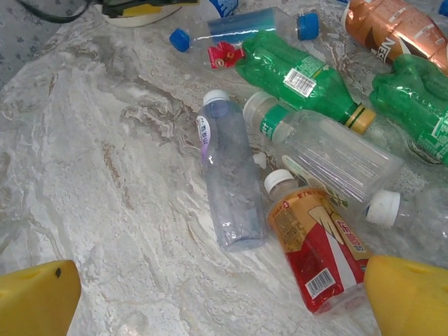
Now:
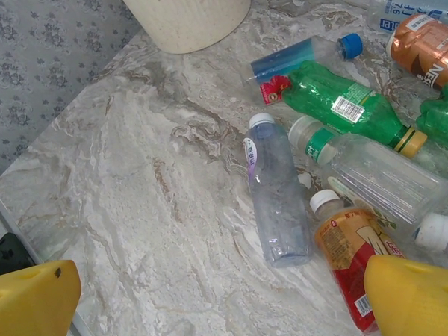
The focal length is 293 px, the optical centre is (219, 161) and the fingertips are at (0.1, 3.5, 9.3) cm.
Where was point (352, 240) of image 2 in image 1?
[304, 221]
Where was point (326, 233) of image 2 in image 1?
[279, 215]
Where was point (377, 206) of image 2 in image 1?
[330, 185]
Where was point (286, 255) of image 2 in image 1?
[240, 239]
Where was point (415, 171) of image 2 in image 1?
[367, 148]
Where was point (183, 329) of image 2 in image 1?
[135, 321]
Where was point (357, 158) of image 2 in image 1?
[312, 136]
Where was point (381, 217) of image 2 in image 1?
[334, 196]
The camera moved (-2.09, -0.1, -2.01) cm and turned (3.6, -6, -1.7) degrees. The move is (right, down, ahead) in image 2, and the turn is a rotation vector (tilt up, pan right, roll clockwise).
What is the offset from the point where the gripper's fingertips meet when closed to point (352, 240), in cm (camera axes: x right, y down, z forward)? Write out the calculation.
Same point in image 1: (304, 221)
Lens distortion: small, but there's too little parallax to triangulate reliably
Depth ≈ 24.3 cm
Right of the camera ≈ 11.2 cm
Down from the camera ≈ 6.6 cm
From the fingertips = (right, down, depth) - fingertips = (11.2, 6.6, 24.3) - (0.1, 3.5, 9.3) = (11.1, 3.1, 15.0) cm
Between the fingers? no
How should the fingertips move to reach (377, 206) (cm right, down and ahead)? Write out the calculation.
Same point in image 1: (330, 185)
Lens distortion: small, but there's too little parallax to triangulate reliably
Depth ≈ 26.6 cm
Right of the camera ≈ 14.5 cm
Down from the camera ≈ 4.1 cm
From the fingertips = (right, down, depth) - fingertips = (14.5, 4.1, 26.6) - (0.1, 3.5, 9.3) = (14.4, 0.6, 17.3) cm
Between the fingers? no
